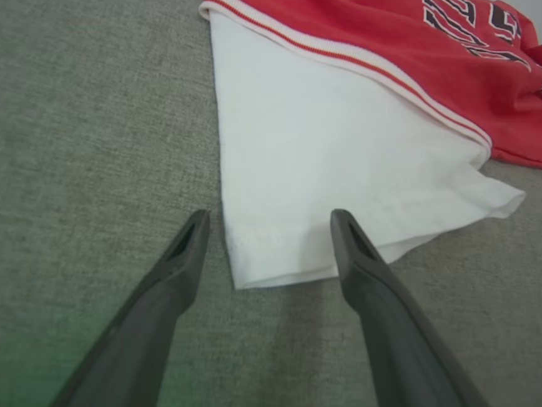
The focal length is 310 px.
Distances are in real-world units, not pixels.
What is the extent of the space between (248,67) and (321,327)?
0.365 feet

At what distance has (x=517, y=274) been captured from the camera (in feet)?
0.460

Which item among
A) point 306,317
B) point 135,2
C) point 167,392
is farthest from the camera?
point 135,2

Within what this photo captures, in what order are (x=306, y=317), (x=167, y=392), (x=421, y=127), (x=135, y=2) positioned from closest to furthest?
(x=167, y=392), (x=306, y=317), (x=135, y=2), (x=421, y=127)

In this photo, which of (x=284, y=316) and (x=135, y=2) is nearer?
(x=284, y=316)

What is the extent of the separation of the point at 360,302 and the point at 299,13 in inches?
5.83

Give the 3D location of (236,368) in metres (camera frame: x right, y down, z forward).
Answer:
(-0.010, 0.050, 0.088)

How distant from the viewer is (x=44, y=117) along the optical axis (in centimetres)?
8.9

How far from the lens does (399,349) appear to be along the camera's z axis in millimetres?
61

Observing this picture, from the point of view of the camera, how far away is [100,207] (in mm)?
84

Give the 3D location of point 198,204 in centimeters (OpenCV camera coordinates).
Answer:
(-2.3, 0.0, 9.7)

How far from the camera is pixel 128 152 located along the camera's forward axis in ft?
0.310

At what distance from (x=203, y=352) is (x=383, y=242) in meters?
0.079

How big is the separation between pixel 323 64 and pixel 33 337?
6.17 inches

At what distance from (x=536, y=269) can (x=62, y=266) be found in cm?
20.3

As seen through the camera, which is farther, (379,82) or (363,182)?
(379,82)

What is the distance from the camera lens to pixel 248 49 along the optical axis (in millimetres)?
136

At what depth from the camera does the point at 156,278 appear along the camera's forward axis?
7.6 centimetres

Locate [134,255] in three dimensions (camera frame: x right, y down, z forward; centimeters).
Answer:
(-3.8, 1.5, 8.3)

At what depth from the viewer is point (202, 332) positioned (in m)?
0.087

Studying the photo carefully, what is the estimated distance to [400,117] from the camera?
6.02 inches

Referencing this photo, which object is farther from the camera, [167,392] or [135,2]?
[135,2]

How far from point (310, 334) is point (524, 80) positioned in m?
0.222
